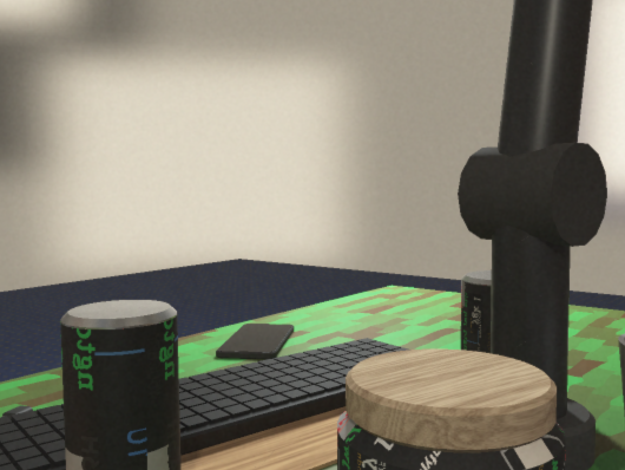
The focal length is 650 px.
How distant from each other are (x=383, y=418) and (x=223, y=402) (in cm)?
33.8

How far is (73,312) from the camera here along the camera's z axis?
14.99 inches

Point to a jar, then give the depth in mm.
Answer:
[449, 435], 209 mm

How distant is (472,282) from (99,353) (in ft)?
1.145

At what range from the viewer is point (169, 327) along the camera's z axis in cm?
38.0

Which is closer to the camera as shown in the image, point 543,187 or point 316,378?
point 543,187

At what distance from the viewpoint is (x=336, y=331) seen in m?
0.865

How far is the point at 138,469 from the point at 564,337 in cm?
28.8

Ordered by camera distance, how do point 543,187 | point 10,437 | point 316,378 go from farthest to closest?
point 316,378 → point 10,437 → point 543,187

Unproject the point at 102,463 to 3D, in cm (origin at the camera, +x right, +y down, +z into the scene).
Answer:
(-11.6, 12.6, 36.4)

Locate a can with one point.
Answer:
(122, 406)

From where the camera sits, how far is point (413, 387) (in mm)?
231

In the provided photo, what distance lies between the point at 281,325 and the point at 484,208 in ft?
1.541

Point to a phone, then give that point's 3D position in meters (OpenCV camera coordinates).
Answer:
(256, 341), at (-0.067, 0.128, 0.780)

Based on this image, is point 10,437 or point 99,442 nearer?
point 99,442

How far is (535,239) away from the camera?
1.416 feet

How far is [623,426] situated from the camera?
1.705 feet

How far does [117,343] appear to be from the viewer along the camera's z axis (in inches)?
14.15

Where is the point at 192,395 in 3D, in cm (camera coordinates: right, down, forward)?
(-10.2, 13.7, 56.0)

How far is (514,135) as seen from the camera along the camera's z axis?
43.9cm
